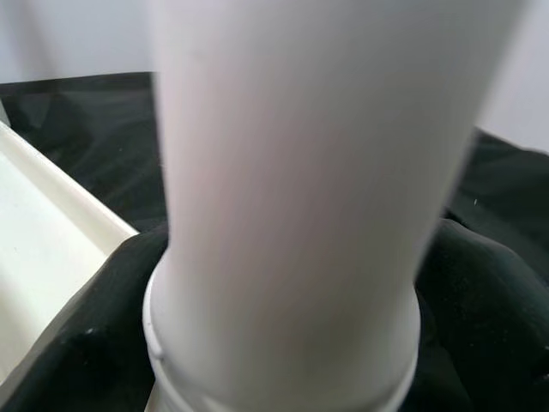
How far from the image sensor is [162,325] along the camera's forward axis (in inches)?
2.39

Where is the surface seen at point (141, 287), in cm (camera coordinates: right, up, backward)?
(-2.4, -1.6, -6.2)

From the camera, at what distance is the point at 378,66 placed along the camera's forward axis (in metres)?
0.046

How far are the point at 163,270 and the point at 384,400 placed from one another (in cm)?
4.9

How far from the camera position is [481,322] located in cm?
6.2

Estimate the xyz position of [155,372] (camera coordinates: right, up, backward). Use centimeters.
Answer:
(-2.1, -3.1, -6.1)

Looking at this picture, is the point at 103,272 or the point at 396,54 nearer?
the point at 396,54

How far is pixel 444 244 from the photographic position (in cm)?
7.1

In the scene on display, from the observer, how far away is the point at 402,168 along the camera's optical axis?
0.185ft

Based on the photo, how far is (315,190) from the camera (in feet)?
0.165

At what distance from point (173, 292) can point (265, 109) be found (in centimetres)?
3.6

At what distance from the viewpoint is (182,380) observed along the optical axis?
0.198 feet

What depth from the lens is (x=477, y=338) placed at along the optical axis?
0.204 ft

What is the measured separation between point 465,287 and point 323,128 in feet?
0.144

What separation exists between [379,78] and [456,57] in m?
0.035

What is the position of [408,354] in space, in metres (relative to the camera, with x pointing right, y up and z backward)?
(0.028, -0.031, -0.069)

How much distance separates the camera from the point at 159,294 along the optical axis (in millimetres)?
62
